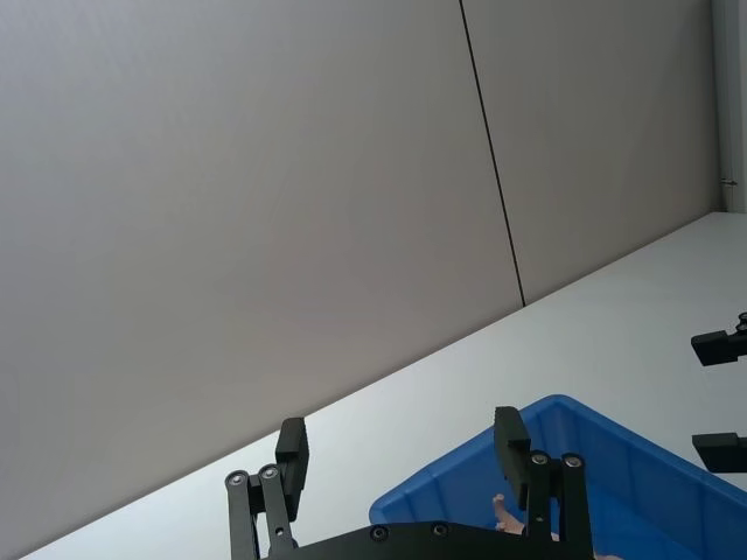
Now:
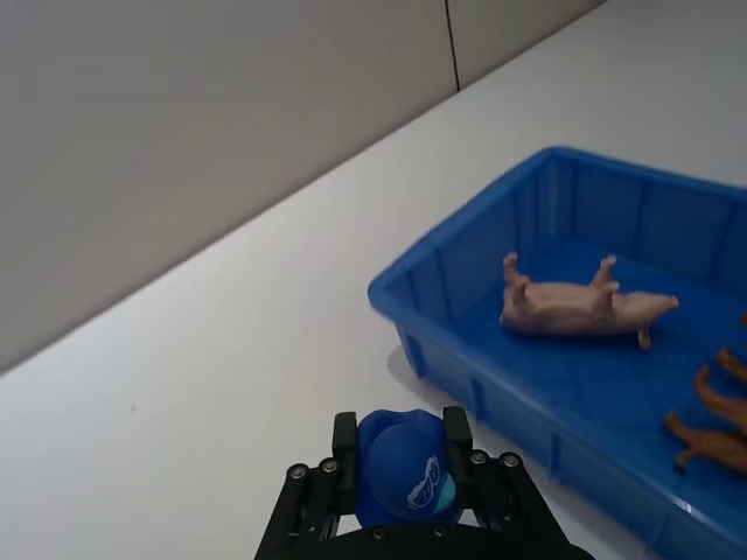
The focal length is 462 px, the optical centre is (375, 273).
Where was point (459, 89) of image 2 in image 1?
[524, 304]
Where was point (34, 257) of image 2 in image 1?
[155, 422]
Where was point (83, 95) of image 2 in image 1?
[215, 310]
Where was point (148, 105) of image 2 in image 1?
[258, 317]
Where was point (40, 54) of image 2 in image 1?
[195, 285]
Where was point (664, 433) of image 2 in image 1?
out of view
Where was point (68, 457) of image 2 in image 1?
out of view
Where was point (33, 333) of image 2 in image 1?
[138, 482]
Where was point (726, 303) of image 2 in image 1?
out of view
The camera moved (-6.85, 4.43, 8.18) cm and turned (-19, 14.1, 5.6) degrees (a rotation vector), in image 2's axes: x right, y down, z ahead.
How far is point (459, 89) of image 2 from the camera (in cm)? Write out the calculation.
Match in image 1: (524, 304)
Lens distortion: small
Corrected for the turn = (524, 304) rotated by (19, -14.1, -5.6) degrees = (403, 140)
Disparity in x = 403 - 459 = -56 px
Pixels from centre = 403 - 375 = 28 px
Depth = (focal length · move right - pixels from centre · move ahead) / disparity = (462 · (-6.85) - 28 · 8.18) / (-56) = (-3164.7 - 229.04) / (-56) = -3393.74 / (-56) = 60.6 cm
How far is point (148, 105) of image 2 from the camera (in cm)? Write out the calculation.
Match in image 1: (258, 317)
Lens distortion: small
Corrected for the turn = (258, 317) rotated by (19, -14.1, -5.6) degrees = (119, 177)
Disparity in y = 177 - 105 = 72 px
Pixels from centre = 177 - 273 = -96 px
Depth = (focal length · move down - pixels from centre · move ahead) / disparity = (462 · 4.43 - (-96) · 8.18) / 72 = (2046.66 - (-785.28)) / 72 = 2831.94 / 72 = 39.3 cm
